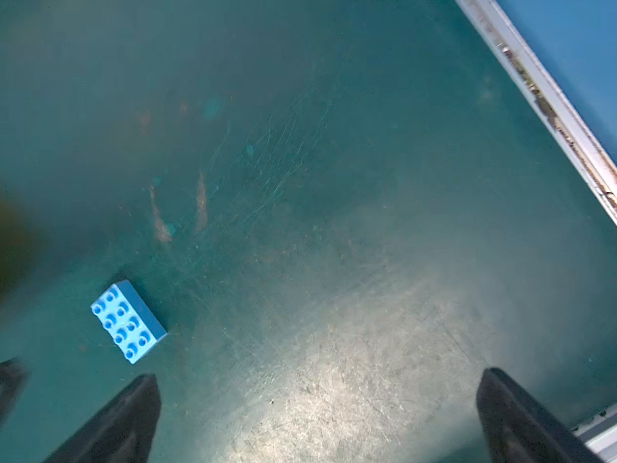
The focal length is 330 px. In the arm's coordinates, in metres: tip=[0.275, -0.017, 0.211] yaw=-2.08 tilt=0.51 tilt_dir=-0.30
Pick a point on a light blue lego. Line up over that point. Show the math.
Light blue lego: at (134, 328)
Spot straight below the gripper: (327, 275)
Error right in the image: about -0.172 m
Error up in the image: about -0.045 m
Image right, in the arm's axes = (cos(yaw), sin(yaw)) = (cos(-2.08), sin(-2.08)) = (-0.487, -0.873)
Image up, in the arm's axes = (-sin(yaw), cos(yaw)) = (0.873, -0.487)
Move = error right * image right + error up * image up = -0.172 * (-0.487, -0.873) + (-0.045) * (0.873, -0.487) = (0.044, 0.172) m
Goal = tip + move = (0.275, -0.017) + (0.044, 0.172) = (0.319, 0.155) m
Distance to move = sqrt(0.044^2 + 0.172^2) = 0.178 m
Lined up before moving (within 0.02 m)? 0.178 >= 0.02, so no
